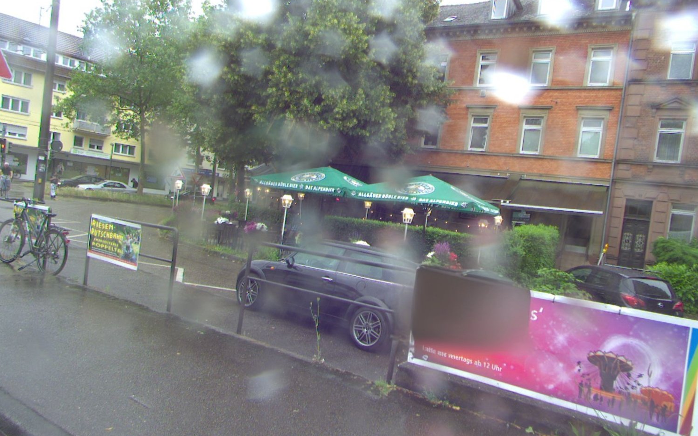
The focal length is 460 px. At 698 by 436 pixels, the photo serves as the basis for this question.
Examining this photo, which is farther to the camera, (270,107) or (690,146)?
(690,146)

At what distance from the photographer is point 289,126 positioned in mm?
18416

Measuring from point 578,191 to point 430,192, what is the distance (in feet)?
38.1

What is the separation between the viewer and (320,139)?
20885mm

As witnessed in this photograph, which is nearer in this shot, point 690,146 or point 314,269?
point 314,269

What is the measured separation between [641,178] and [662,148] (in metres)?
1.81

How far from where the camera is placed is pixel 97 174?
5463 centimetres

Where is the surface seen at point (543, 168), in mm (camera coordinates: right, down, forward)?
(10021, -2439, 23493)

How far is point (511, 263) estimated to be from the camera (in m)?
11.7

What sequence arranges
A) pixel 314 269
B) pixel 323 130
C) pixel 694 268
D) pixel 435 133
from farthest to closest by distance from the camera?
pixel 435 133
pixel 323 130
pixel 694 268
pixel 314 269

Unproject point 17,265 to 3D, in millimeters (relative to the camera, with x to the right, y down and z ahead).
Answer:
(-5604, 768, 7937)

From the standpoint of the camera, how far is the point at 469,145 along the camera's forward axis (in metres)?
25.6

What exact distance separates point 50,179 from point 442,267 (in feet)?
88.6

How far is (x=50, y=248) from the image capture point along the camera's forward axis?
7.61 metres

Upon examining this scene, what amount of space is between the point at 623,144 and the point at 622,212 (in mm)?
3143

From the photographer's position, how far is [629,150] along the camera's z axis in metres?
21.5

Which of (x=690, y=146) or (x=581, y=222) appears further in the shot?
(x=581, y=222)

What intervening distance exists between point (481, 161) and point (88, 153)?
45.9m

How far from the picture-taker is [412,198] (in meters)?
13.5

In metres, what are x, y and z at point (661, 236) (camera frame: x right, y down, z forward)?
(12.51, 0.73, 18.16)

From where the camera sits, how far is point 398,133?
21.1 m

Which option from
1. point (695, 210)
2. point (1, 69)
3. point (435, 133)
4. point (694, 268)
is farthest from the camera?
point (435, 133)

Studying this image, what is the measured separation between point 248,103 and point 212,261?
852cm
